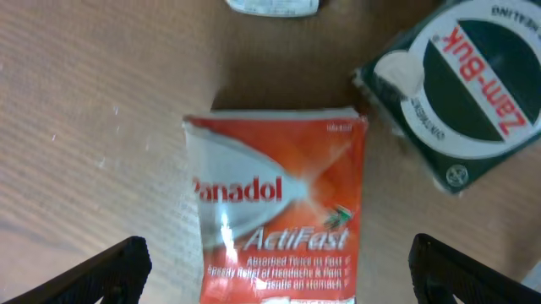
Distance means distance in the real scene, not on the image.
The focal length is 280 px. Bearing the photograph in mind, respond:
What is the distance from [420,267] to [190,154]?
8.9cm

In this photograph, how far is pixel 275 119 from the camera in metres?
0.10

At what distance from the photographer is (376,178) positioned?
13.4cm

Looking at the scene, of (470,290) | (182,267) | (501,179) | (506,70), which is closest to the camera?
(470,290)

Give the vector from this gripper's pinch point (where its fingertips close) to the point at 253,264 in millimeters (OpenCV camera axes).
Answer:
(-7, 11, 13)

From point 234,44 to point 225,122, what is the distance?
0.153 feet

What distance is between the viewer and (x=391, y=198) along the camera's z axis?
5.33 inches

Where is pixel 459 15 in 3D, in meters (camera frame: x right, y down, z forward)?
(0.064, -0.047, 0.093)

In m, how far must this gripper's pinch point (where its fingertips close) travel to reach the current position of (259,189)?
0.02

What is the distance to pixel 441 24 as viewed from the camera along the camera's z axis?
0.09 m

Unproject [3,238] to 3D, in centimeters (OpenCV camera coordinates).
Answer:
(-16.2, 5.2, 16.4)

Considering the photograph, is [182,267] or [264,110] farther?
[182,267]

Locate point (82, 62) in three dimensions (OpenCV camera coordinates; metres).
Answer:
(-0.096, -0.045, 0.137)

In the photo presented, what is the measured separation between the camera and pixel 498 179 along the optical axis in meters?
0.13

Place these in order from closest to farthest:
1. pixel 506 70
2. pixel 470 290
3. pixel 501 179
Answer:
1. pixel 470 290
2. pixel 506 70
3. pixel 501 179

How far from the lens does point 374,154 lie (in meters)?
0.13

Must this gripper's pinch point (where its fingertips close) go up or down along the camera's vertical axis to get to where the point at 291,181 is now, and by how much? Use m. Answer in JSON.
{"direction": "up", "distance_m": 0.023}

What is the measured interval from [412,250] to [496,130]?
0.05 m

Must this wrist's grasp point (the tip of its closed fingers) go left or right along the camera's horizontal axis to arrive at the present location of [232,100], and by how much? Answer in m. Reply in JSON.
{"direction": "left", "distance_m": 0.019}

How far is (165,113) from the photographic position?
0.14 metres

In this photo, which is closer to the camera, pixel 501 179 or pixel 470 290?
pixel 470 290

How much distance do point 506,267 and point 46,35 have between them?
0.26 metres

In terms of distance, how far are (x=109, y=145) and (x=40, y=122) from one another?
4.0 centimetres

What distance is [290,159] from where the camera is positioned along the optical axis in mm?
101

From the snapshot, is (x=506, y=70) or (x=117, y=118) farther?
(x=117, y=118)

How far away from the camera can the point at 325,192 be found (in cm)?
10.2

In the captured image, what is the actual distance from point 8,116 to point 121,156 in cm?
6.6
